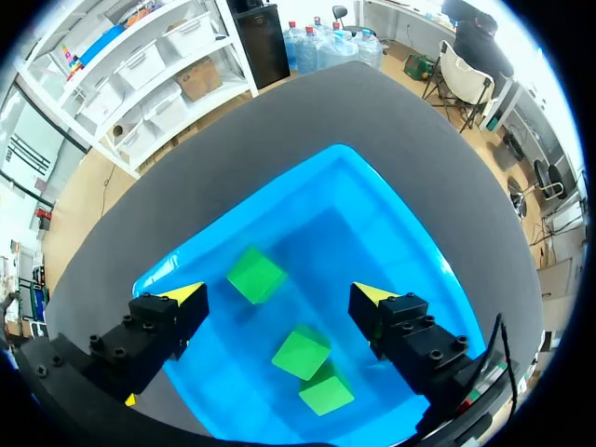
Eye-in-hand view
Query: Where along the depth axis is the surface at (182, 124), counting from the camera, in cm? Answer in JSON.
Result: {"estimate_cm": 109.2}
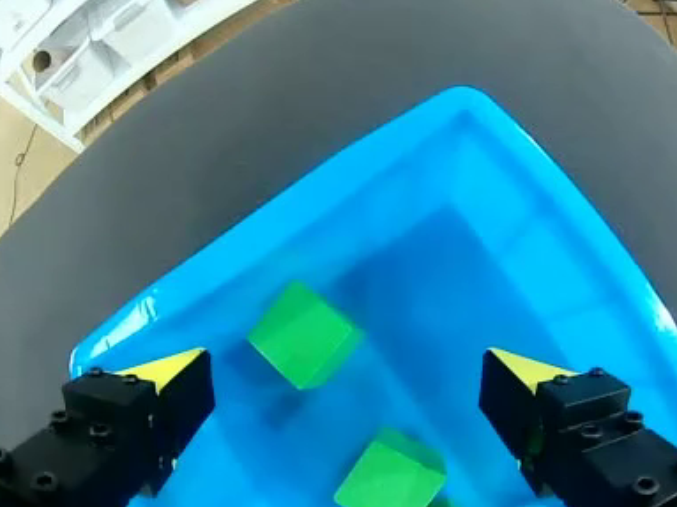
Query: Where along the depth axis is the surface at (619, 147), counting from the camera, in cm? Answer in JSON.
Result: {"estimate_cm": 15.5}
